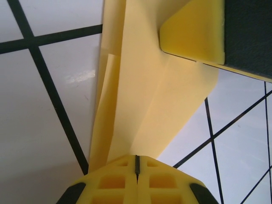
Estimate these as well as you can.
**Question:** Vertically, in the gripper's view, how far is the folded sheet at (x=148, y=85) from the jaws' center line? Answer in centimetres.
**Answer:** Up by 3.8 cm.

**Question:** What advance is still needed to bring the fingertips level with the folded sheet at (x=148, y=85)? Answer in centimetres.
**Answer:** ~2.5 cm.

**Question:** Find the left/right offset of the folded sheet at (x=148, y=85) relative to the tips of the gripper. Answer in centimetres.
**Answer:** Right by 0.7 cm.

